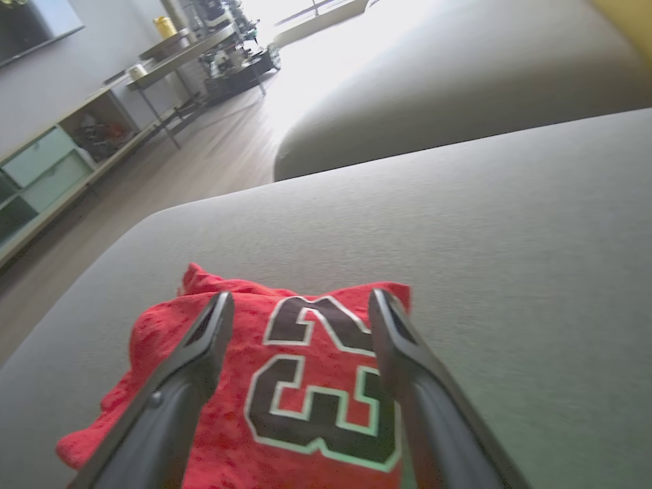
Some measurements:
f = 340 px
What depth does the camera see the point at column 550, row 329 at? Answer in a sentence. The point at column 550, row 329 sits about 0.19m away.
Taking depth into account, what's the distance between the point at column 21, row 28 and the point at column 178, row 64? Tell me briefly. Straight line: 1.08m.
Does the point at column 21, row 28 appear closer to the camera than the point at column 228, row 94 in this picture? Yes.
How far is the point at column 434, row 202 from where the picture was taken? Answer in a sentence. That's 0.30m.
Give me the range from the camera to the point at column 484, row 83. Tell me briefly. Around 0.51m.
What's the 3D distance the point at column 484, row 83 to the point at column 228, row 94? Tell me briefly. Roughly 2.83m in a straight line.
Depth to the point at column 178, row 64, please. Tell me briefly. 2.18m, roughly.
